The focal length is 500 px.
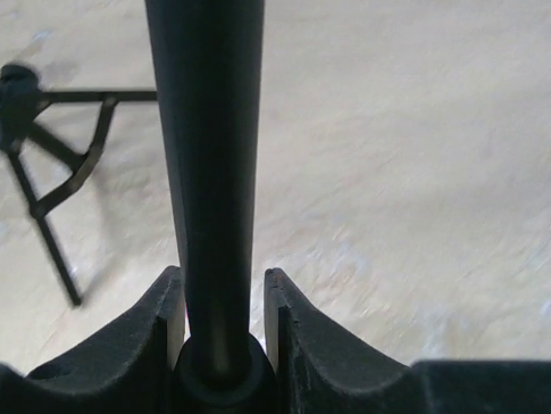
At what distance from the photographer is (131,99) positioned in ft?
0.97

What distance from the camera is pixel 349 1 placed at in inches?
12.84

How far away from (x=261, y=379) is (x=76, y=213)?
0.859 ft

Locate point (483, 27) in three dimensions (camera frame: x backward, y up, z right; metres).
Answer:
(-0.295, 0.102, 0.117)

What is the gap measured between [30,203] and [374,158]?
19.4cm

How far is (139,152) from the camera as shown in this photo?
1.072 feet

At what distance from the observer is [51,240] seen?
0.907 ft

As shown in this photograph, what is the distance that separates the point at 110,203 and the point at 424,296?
0.656 ft

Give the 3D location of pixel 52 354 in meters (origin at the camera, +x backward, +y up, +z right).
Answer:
(-0.288, -0.090, -0.137)

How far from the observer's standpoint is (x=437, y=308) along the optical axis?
9.65 inches

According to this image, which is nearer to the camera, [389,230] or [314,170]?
[389,230]

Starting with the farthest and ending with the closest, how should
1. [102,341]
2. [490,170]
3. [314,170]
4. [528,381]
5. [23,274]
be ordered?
[23,274]
[314,170]
[490,170]
[102,341]
[528,381]

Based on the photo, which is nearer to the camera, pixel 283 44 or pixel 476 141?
pixel 476 141

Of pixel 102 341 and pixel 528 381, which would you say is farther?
pixel 102 341

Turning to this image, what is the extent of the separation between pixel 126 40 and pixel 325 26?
0.15 metres

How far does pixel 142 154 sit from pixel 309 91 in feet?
0.38

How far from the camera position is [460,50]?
293 mm

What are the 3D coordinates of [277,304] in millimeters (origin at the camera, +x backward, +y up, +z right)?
(-110, -22, 0)

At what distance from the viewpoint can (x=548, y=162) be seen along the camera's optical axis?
0.847ft

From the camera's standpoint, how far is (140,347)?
81 millimetres

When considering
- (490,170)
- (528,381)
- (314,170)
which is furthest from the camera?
(314,170)

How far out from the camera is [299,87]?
1.025 feet
